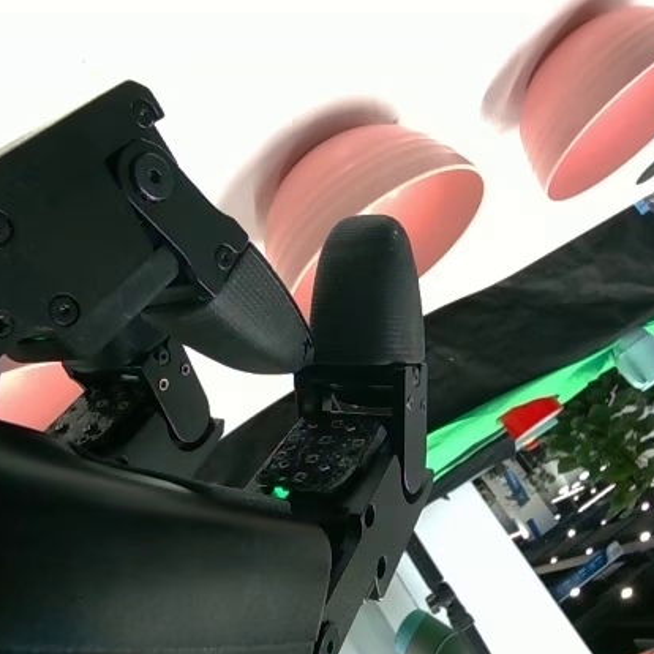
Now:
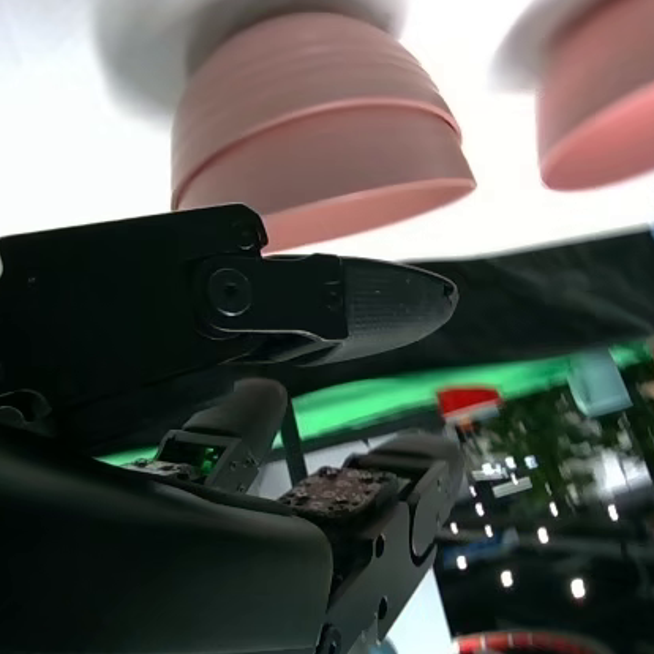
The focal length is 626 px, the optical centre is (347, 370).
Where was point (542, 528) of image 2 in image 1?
[645, 532]
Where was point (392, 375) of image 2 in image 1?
[457, 417]
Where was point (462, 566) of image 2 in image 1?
[576, 594]
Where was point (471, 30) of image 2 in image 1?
[452, 104]
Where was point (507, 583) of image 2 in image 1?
[630, 599]
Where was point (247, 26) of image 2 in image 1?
[294, 161]
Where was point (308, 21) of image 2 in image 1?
[341, 142]
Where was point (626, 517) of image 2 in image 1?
out of view
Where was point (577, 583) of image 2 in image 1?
out of view
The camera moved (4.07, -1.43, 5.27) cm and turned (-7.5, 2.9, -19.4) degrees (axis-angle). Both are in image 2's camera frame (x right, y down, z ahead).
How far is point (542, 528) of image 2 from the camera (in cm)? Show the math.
Match in image 1: (645, 532)
Lens distortion: small
Corrected for the turn = (645, 532) rotated by (7.5, -2.9, 19.4) degrees = (545, 525)
Shift in x = 545 - 542 = 3 px, too small to triangulate
Depth ≈ 487.6 cm
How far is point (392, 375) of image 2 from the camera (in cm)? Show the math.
Match in image 1: (457, 417)
Lens distortion: small
Corrected for the turn = (457, 417) rotated by (7.5, -2.9, 19.4) degrees = (417, 365)
Shift in x = 417 - 392 = 25 px
Pixels from centre = 417 - 347 = 70 px
Depth = (focal length * move right - pixels from centre * move ahead) / shift = (626 * 4.07 - 70 * 5.27) / 25 = (2547.82 - 368.9) / 25 = 2178.92 / 25 = 87.2 cm
